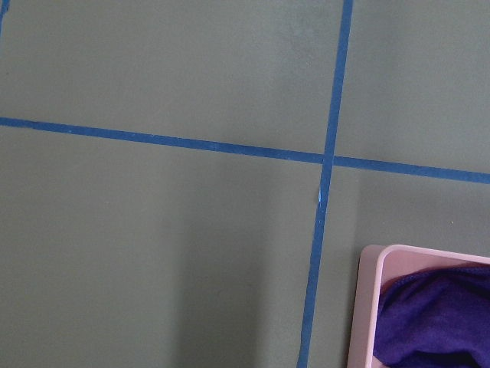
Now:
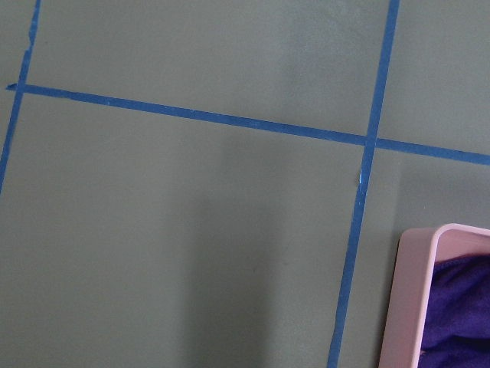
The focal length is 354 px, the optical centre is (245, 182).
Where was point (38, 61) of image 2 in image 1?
[0, 92]
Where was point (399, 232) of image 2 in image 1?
[359, 249]
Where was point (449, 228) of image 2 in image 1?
[393, 250]
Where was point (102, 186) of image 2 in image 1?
[66, 214]
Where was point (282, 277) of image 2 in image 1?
[247, 299]
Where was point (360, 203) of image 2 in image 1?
[321, 221]
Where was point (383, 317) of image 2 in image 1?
[347, 334]
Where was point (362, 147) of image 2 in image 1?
[320, 165]
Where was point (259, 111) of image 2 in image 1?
[218, 134]
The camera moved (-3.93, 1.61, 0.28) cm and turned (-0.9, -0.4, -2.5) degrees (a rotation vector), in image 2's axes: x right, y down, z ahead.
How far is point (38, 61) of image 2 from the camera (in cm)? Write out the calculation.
In image 1: (0, 92)
Lens distortion: small
Corrected for the turn = (0, 92) rotated by (0.9, 0.4, 2.5) degrees = (7, 76)
Shift in x = 7 − 38 = -31 px
Pixels from centre = 7 − 245 = -238 px
Depth = (focal length × move right − pixels from centre × move ahead) ÷ shift = (354 × (-3.93) − (-238) × 0.28) ÷ (-31) = (-1391.22 − (-66.64)) ÷ (-31) = -1324.58 ÷ (-31) = 42.7 cm
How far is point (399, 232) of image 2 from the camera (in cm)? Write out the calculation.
In image 1: (359, 249)
Lens distortion: small
Corrected for the turn = (359, 249) rotated by (0.9, 0.4, 2.5) degrees = (358, 248)
Shift in x = 358 − 399 = -41 px
Pixels from centre = 358 − 245 = 113 px
Depth = (focal length × move right − pixels from centre × move ahead) ÷ shift = (354 × (-3.93) − 113 × 0.28) ÷ (-41) = (-1391.22 − 31.64) ÷ (-41) = -1422.86 ÷ (-41) = 34.7 cm
